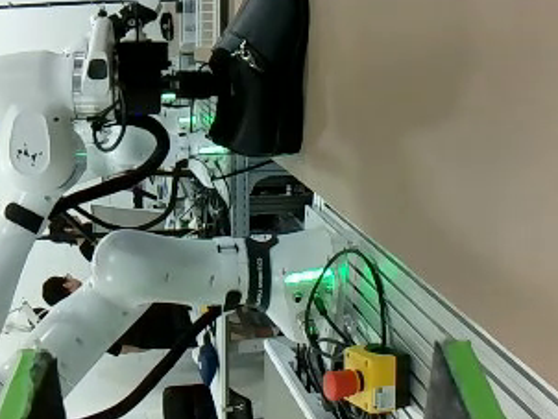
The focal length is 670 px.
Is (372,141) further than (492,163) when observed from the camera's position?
Yes

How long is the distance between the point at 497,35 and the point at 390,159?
0.181 m

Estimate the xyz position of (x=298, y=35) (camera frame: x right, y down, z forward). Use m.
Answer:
(0.024, -0.197, 0.745)

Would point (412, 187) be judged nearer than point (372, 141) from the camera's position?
Yes

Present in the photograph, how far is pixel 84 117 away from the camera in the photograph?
2.579 feet

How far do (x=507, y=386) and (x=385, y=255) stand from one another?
0.323 meters

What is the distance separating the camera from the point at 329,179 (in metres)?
0.688

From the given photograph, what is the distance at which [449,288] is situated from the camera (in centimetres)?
44.1

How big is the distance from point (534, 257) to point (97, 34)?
57.2 cm

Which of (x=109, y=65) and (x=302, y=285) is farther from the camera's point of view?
(x=302, y=285)

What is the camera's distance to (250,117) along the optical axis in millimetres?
759

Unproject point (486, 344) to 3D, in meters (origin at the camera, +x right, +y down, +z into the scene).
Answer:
(0.213, 0.138, 0.654)

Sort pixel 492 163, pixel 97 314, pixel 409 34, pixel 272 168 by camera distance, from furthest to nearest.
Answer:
pixel 272 168, pixel 97 314, pixel 409 34, pixel 492 163

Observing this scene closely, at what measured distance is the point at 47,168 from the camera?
76.7 centimetres

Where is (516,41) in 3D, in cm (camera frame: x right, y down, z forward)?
(13.4, -9.2, 35.0)

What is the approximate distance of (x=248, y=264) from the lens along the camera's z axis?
3.452 ft

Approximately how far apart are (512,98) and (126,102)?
1.750 ft

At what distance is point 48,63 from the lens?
0.760m

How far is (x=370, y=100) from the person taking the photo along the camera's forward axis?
57.0 centimetres

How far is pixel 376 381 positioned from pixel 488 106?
0.510m

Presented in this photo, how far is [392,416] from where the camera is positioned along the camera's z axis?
2.864ft

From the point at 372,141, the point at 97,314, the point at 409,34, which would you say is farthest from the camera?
the point at 97,314

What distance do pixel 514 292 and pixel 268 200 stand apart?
1.756 meters
